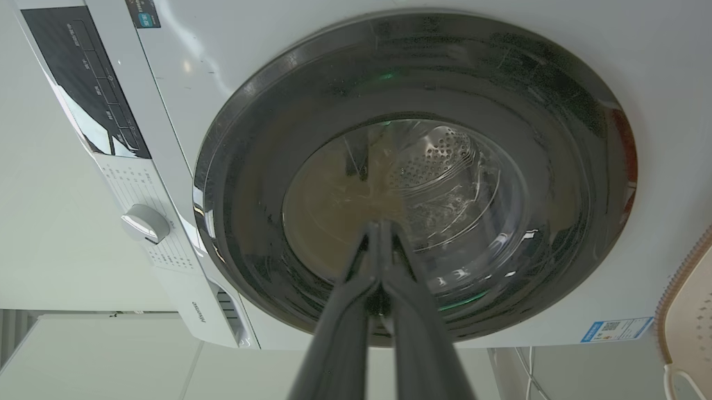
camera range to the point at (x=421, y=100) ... 31 cm.
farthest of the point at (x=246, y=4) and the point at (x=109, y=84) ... The point at (x=109, y=84).
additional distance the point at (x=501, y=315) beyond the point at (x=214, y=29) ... 16 cm.
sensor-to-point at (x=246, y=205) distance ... 39 cm.
